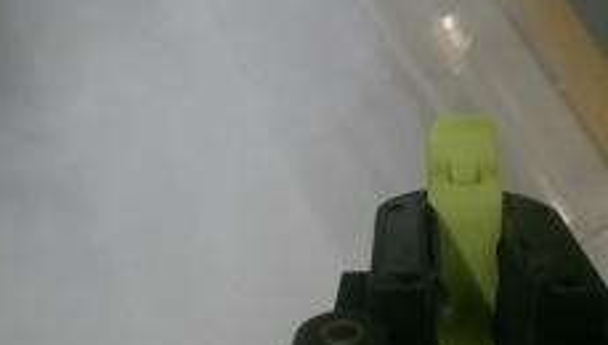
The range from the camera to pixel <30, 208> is 10.5 inches.
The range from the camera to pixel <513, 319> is 3.0 inches.
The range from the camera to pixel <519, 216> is 3.3 inches.
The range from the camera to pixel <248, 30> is 11.3 inches.
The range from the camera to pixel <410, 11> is 6.8 inches.
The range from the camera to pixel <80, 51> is 11.3 inches.
